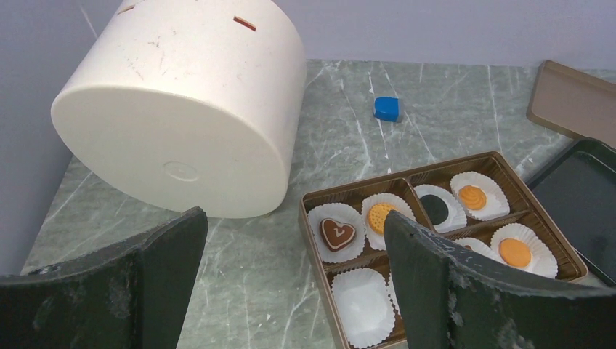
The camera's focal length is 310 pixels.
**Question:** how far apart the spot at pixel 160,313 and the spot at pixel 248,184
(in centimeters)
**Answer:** 24.4 cm

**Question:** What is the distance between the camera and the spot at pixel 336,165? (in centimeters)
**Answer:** 50.9 cm

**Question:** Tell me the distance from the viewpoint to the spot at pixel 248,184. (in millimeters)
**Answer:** 343 mm

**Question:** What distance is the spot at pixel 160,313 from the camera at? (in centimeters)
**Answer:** 10.2 cm

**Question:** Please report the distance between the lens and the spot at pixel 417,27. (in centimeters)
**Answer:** 60.5 cm

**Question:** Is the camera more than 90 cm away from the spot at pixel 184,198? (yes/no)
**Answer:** no

